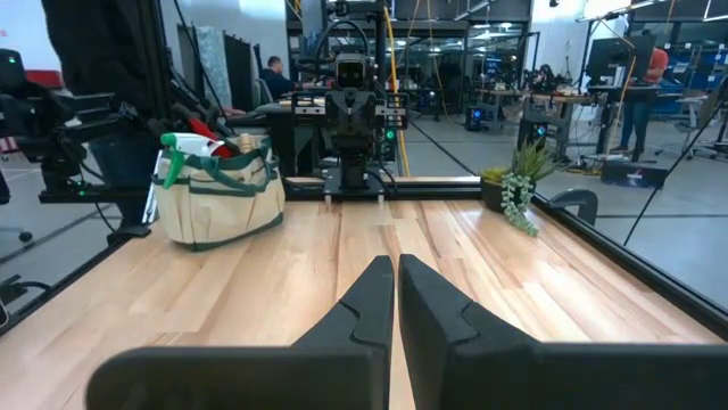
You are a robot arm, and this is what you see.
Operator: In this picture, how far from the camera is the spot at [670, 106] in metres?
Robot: 5.517
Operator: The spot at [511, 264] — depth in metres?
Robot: 0.508
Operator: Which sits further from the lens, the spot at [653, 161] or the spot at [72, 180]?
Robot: spot at [653, 161]
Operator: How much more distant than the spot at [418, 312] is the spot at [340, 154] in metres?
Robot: 0.662
